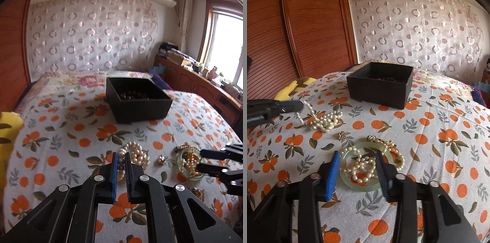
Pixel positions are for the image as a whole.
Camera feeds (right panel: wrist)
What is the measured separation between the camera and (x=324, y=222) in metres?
0.087

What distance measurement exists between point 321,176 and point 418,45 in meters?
2.147

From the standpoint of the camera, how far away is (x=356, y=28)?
1712 mm

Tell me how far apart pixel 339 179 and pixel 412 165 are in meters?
0.099

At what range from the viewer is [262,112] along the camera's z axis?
0.096 meters

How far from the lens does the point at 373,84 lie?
0.214 m

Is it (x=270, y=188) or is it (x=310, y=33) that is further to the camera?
(x=310, y=33)

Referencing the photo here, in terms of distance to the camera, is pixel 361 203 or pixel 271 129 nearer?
pixel 361 203

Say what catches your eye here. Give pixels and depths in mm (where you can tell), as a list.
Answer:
- pale green jade bangle (363, 187)
- wooden wardrobe (283, 37)
- black open box (381, 84): 207 mm
- pearl bracelet (363, 164)
- small gold brooch (342, 135): 187 mm

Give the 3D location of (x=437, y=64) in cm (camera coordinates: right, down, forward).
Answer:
(121.4, -98.3, 154.3)

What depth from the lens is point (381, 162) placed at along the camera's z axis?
3.93 inches

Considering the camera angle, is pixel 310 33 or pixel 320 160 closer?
pixel 320 160

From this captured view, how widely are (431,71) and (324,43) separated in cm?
174.8

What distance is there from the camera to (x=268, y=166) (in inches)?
5.50

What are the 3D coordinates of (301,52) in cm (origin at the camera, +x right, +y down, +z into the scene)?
(-51.8, -56.6, 69.2)

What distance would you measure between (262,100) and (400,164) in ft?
0.823

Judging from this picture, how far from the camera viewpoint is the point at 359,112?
0.229 meters

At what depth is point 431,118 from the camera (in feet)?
0.658
